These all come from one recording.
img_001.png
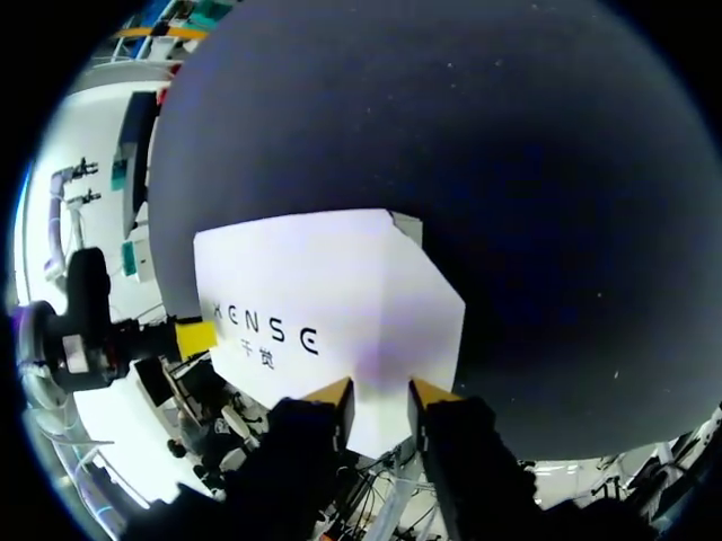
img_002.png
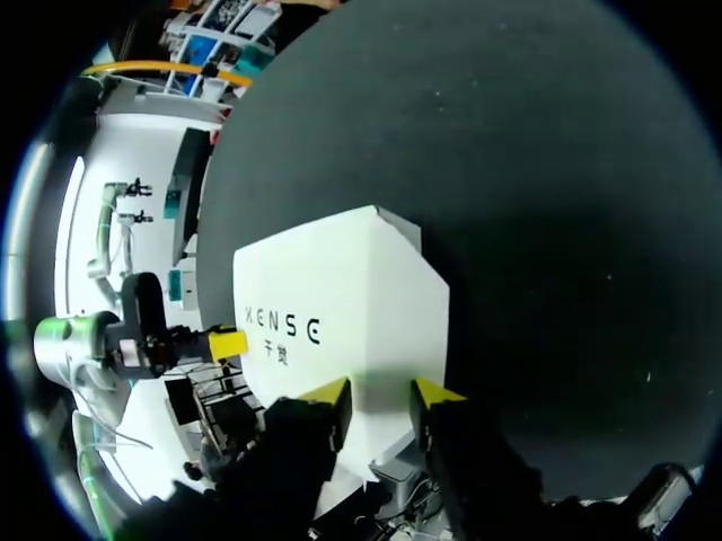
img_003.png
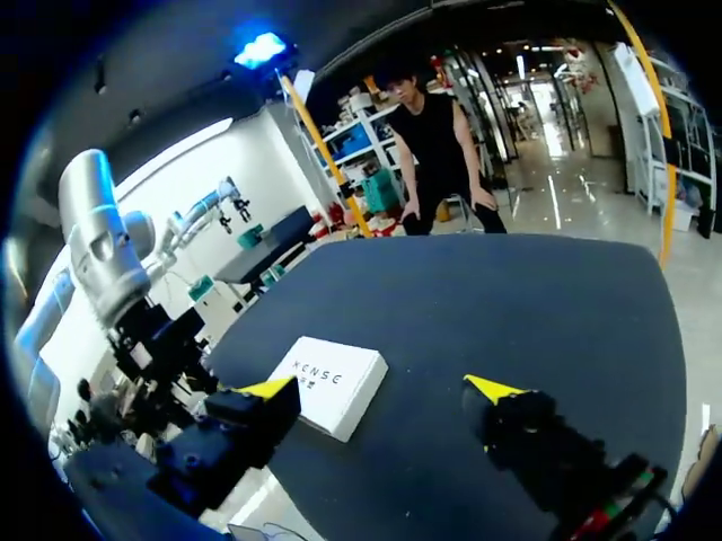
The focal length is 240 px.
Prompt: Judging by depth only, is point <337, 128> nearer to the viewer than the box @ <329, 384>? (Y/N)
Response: N.

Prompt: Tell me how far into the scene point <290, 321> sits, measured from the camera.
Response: I'd estimate 62.9 centimetres.

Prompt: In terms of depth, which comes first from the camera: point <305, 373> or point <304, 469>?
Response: The closer one is point <304, 469>.

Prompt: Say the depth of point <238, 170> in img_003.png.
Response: The camera is 274.2 centimetres from point <238, 170> in img_003.png.

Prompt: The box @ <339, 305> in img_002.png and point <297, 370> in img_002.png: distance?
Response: About 6.9 centimetres, straight-line.

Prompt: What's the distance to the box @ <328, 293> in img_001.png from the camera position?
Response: Approximately 11.1 centimetres.

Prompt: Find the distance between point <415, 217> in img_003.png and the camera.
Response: Close to 140.0 centimetres.

